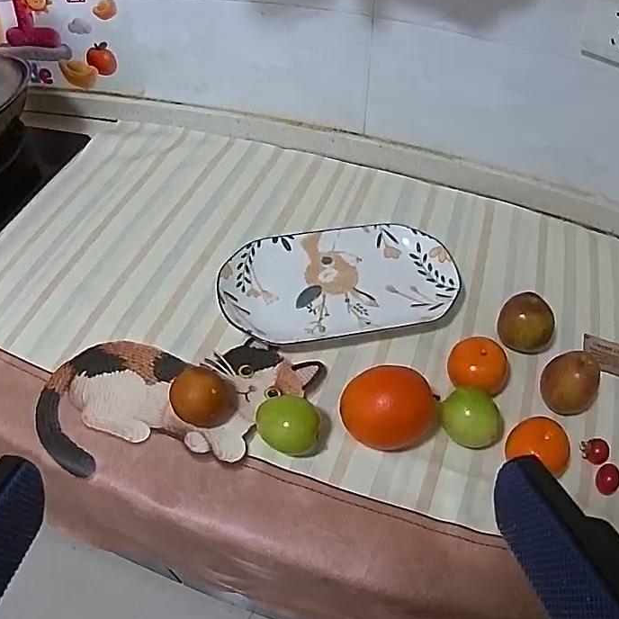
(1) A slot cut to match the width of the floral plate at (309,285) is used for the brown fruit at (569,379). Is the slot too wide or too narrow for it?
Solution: too wide
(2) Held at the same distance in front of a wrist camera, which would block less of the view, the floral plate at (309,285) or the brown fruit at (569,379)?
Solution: the brown fruit
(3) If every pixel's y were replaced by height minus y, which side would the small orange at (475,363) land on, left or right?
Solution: right
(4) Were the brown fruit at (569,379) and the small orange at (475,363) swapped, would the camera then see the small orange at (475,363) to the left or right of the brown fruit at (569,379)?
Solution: right
